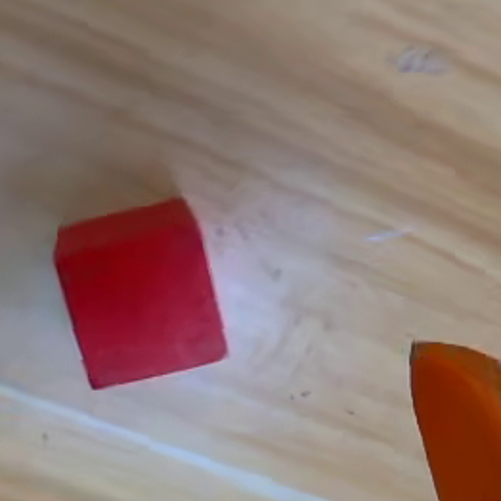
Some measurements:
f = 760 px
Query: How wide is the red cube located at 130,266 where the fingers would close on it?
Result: 3.8 cm, roughly.
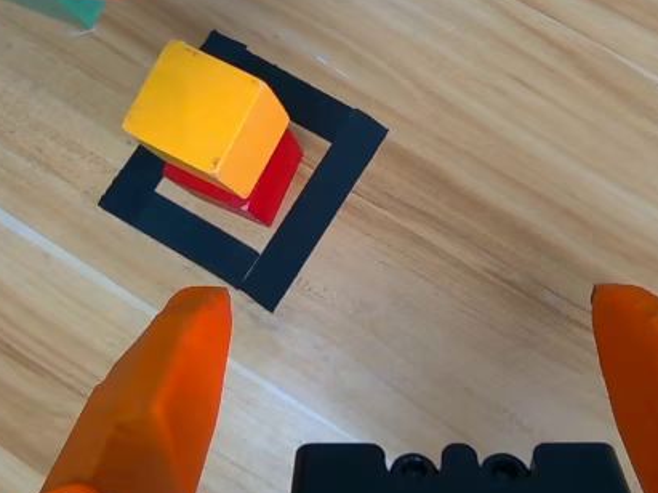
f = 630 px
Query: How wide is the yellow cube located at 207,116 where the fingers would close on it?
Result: 5.1 cm, roughly.
